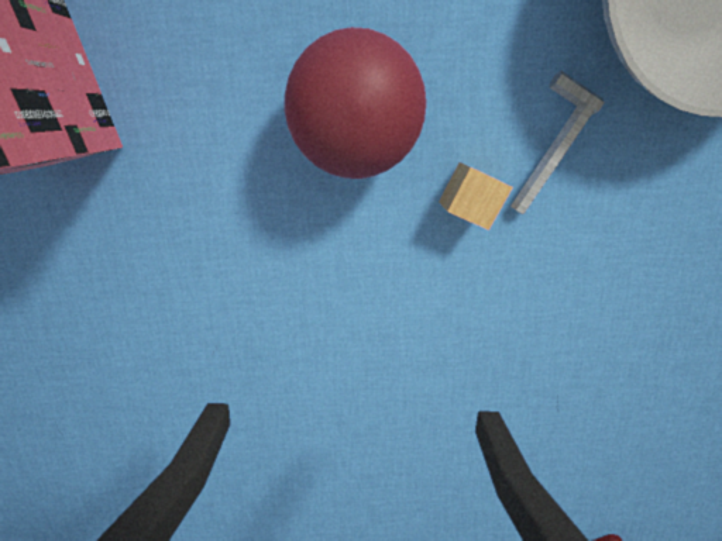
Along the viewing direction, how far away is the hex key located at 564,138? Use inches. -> Estimated at 9.6 inches.
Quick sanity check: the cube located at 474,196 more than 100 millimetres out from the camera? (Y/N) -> Y
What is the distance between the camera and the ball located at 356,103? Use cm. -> Somewhere near 17.9 centimetres.
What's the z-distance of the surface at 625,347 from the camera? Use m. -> Roughly 0.300 metres from the viewpoint.
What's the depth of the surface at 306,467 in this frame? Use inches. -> I'd say 12.9 inches.
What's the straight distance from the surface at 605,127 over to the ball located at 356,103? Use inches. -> 6.2 inches
